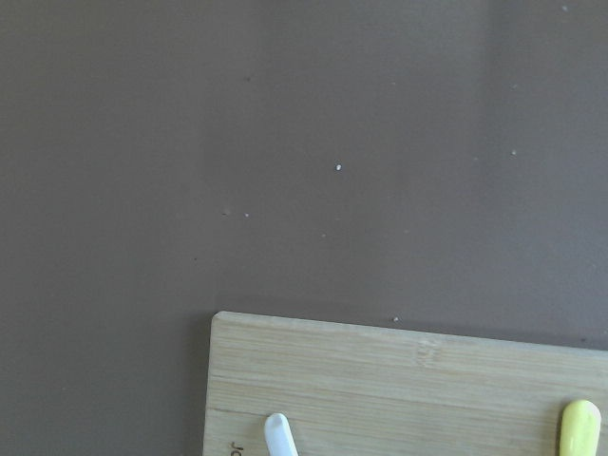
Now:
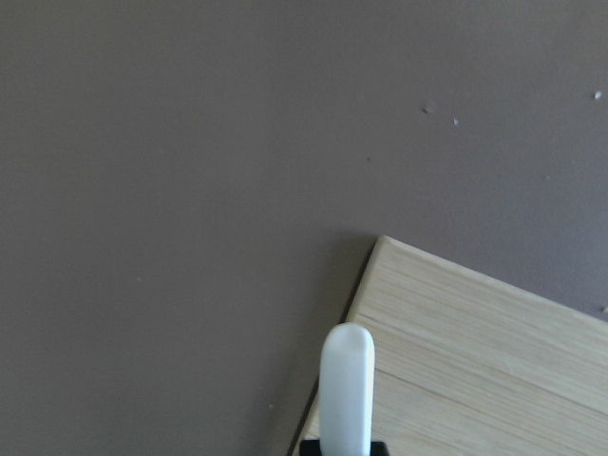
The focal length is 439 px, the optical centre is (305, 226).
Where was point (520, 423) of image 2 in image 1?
[347, 423]
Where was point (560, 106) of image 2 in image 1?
[315, 182]
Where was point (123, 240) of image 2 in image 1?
[46, 364]
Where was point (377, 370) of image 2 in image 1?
[237, 412]
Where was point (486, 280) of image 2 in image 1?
[293, 326]
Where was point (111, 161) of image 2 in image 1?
[22, 311]
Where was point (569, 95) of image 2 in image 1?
[319, 172]
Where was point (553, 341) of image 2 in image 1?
[352, 357]
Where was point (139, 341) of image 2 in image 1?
[78, 434]
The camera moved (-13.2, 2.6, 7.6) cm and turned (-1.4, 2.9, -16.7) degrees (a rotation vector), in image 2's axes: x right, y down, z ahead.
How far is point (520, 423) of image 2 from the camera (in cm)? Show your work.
Same point in image 1: (347, 423)
Lens distortion: small
With the camera's turn undone = (347, 423) rotated by (1.4, -2.9, 16.7) degrees = (269, 411)
Parallax in x = 269 - 520 = -251 px
Pixels from centre = 269 - 305 = -36 px
Depth = (focal length * move right - pixels from centre * move ahead) / parallax = (439 * (-13.2) - (-36) * 7.6) / (-251) = (-5794.8 - (-273.6)) / (-251) = -5521.2 / (-251) = 22.0 cm
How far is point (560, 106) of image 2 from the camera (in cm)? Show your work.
Same point in image 1: (315, 182)
Lens distortion: small
With the camera's turn undone = (315, 182) rotated by (1.4, -2.9, 16.7) degrees = (307, 173)
Parallax in x = 307 - 560 = -253 px
Pixels from centre = 307 - 305 = 2 px
Depth = (focal length * move right - pixels from centre * move ahead) / parallax = (439 * (-13.2) - 2 * 7.6) / (-253) = (-5794.8 - 15.2) / (-253) = -5810 / (-253) = 23.0 cm
